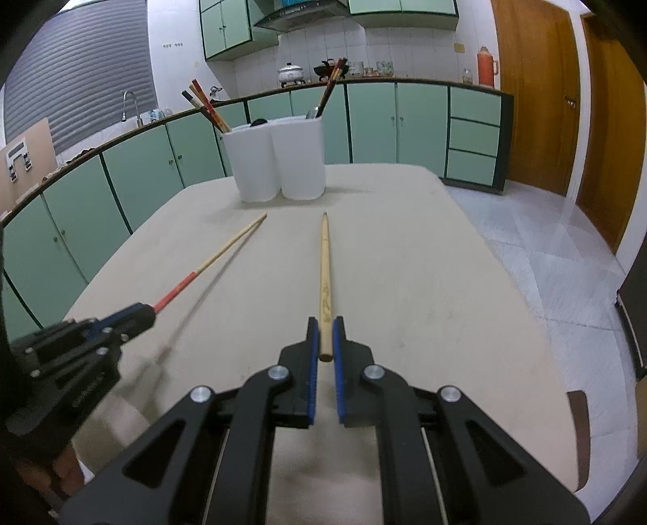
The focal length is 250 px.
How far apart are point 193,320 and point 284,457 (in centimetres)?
14.4

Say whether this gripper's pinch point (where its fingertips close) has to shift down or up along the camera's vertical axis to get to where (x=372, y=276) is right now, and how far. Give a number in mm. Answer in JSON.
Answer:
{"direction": "up", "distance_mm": 26}

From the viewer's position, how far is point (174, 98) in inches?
62.80

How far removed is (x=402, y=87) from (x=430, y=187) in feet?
4.863

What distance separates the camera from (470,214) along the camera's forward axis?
1.296 metres

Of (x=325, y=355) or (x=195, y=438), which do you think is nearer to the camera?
(x=195, y=438)

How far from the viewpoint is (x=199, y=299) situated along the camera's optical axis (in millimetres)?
220

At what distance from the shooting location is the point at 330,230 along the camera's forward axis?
293mm

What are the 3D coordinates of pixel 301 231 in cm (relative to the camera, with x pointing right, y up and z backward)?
(-2.8, 4.0, -29.7)

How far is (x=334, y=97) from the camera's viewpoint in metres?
1.555

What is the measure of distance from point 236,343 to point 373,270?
13.7 cm

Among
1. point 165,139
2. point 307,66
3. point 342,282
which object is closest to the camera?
point 342,282

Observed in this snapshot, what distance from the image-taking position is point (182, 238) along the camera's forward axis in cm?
32.6

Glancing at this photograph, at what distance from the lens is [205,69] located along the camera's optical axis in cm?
174.4

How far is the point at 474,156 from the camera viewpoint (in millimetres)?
1406

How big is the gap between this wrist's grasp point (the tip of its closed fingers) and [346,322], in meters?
0.060

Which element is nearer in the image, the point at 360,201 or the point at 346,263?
the point at 346,263

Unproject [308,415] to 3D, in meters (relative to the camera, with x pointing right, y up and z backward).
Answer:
(-0.005, -0.044, -0.063)

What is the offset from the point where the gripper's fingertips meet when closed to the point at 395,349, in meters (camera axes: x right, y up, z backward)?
(0.048, -0.023, -0.033)

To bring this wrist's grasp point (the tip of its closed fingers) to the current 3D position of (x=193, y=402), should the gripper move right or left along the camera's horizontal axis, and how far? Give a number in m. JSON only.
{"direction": "left", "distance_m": 0.041}

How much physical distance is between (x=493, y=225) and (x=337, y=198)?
1271mm

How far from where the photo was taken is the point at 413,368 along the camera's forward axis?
0.148 m

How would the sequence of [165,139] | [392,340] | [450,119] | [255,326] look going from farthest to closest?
[450,119] → [165,139] → [255,326] → [392,340]

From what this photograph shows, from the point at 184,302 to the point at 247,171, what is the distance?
0.750ft

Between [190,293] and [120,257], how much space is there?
0.760 ft

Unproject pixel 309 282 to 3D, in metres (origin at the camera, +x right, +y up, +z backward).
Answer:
(-0.014, -0.016, -0.226)

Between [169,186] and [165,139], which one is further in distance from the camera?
[169,186]
